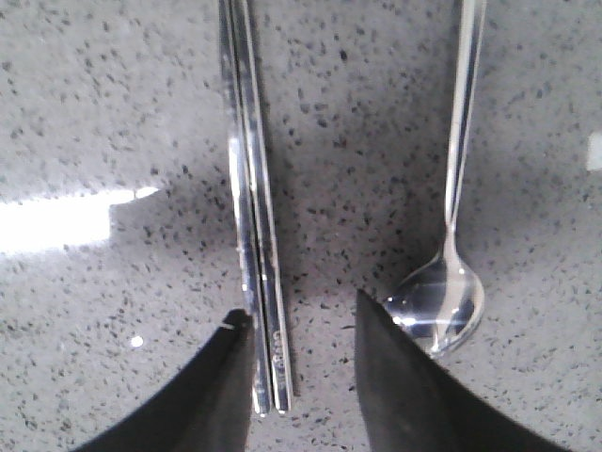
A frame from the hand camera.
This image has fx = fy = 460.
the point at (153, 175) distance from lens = 5.6 in
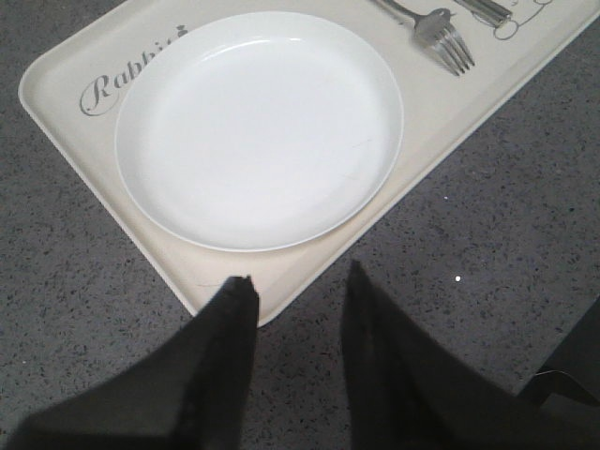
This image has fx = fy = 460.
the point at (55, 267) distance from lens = 11.1 in
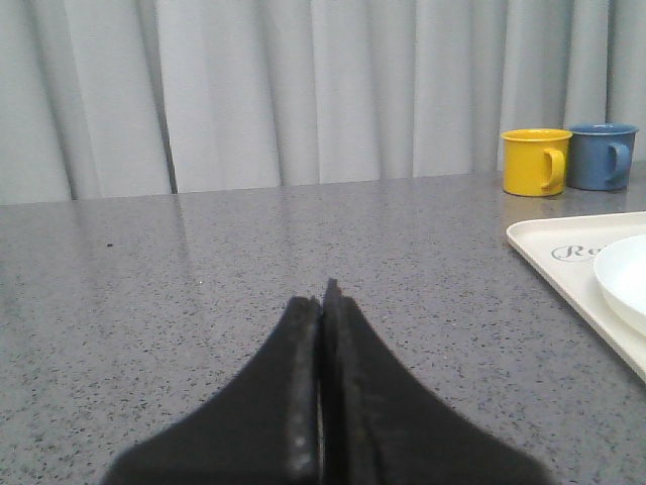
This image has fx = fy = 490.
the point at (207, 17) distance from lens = 25.2 in
